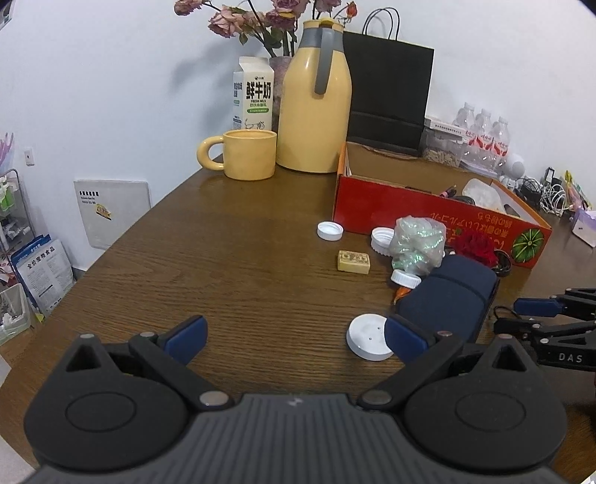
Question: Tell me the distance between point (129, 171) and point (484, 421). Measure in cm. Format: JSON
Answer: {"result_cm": 106.9}

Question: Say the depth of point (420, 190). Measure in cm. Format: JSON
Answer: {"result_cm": 50.9}

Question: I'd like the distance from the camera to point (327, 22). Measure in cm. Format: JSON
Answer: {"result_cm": 37.2}

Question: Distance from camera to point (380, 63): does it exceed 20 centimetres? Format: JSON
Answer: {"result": true}

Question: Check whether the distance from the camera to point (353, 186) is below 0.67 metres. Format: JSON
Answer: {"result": true}

